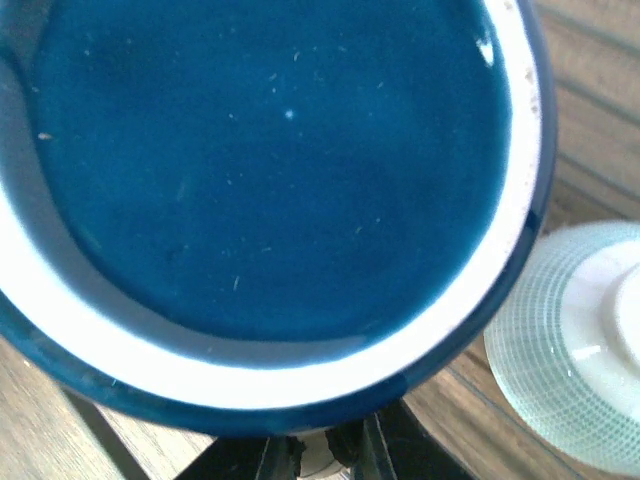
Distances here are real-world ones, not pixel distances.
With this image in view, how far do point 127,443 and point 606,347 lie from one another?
24.4 centimetres

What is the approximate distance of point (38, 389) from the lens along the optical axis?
24.2cm

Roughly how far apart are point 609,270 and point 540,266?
0.026 m

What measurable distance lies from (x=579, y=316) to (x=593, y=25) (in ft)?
0.741

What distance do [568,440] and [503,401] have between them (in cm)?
4.5

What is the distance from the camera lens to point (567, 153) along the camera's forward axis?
0.237m

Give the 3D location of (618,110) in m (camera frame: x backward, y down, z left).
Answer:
(-0.240, -0.081, -0.187)

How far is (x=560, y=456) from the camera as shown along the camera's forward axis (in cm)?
19.0

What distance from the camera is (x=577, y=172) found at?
0.762 ft

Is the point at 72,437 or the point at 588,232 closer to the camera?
the point at 588,232

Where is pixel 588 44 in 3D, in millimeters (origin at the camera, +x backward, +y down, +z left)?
(-258, -130, -180)

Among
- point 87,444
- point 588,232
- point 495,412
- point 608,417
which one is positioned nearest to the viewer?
point 608,417

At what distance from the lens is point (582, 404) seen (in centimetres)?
14.5

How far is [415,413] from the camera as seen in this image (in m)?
0.206

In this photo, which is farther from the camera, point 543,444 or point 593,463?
point 543,444

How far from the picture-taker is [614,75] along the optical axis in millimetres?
248

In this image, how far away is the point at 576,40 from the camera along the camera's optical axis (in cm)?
26.0

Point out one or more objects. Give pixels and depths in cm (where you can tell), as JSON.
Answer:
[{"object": "mug", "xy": [270, 171]}, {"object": "bowl", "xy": [580, 350], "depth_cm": 14.4}]
